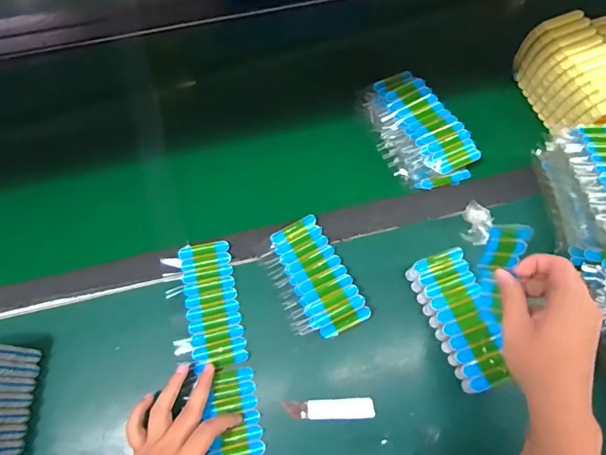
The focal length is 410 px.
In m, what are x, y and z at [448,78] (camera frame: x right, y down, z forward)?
(0.380, -0.388, 1.086)

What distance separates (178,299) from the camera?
0.506 m

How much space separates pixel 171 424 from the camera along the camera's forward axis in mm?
428

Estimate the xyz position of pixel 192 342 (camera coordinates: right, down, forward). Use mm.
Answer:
(-130, 135, 488)

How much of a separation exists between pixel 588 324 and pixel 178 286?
42.5cm

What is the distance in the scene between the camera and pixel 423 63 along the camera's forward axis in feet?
3.509

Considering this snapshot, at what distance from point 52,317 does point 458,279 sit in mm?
489

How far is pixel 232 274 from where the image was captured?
1.709ft

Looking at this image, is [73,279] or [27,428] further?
[73,279]

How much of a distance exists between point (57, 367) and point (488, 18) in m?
1.135

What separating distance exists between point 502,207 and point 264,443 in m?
0.420

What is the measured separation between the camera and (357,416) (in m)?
0.459

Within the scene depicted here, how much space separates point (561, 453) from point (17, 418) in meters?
0.526

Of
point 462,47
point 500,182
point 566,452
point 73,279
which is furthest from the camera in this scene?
point 462,47

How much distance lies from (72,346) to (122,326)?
0.200 feet

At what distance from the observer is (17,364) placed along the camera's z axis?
448 mm

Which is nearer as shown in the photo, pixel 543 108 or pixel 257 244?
pixel 257 244

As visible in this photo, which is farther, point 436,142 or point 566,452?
point 436,142

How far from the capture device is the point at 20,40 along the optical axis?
746 millimetres

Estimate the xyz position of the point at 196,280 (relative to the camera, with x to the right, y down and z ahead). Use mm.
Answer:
(-132, 66, 515)

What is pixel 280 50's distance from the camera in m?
0.912

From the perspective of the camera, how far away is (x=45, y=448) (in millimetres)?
451

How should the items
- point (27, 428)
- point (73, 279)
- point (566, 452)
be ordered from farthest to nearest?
point (73, 279) → point (27, 428) → point (566, 452)
